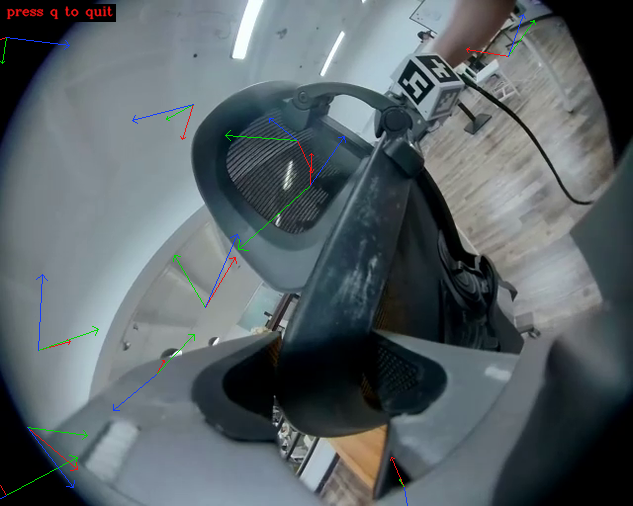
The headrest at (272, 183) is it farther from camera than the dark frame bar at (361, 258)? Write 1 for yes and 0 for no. 1
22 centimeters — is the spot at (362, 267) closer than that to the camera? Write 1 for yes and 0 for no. 1
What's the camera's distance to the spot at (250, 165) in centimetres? ~12.3 centimeters.
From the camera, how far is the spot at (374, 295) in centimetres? ~10.0 centimeters.
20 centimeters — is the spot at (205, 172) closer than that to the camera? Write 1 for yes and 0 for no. 1
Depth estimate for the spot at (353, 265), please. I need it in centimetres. ~10.2 centimeters.
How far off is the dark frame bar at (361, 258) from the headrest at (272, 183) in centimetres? ~10.6 centimeters.
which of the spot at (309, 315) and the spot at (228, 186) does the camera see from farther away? The spot at (228, 186).
